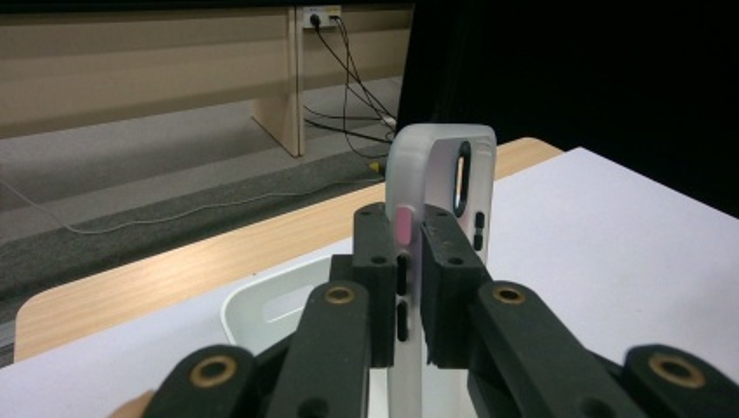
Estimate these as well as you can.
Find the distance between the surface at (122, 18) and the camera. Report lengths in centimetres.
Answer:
about 115.5 cm
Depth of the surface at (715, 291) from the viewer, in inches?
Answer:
about 15.8 in
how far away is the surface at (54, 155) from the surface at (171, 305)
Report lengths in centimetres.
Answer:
about 184.6 cm
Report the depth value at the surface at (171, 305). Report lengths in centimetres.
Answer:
about 33.6 cm
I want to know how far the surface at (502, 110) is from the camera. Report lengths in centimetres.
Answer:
about 133.8 cm
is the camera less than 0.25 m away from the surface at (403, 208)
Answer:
yes
